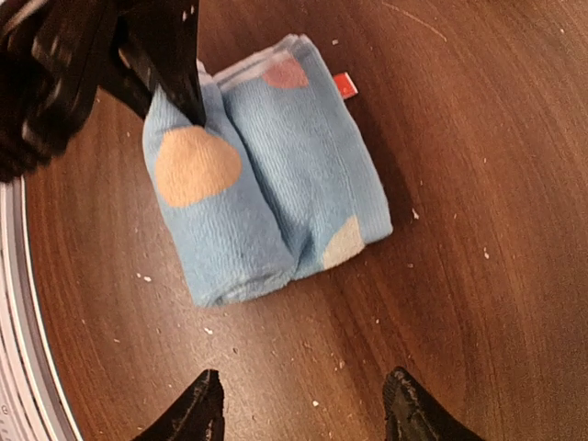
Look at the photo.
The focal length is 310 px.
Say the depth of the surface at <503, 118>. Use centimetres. approximately 15.9 centimetres
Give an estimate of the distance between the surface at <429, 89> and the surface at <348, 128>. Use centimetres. approximately 6.8 centimetres
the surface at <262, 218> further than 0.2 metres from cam no
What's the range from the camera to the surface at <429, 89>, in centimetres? approximately 16.8 centimetres
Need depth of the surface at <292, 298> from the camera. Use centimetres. approximately 16.1 centimetres
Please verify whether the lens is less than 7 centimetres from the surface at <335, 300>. no
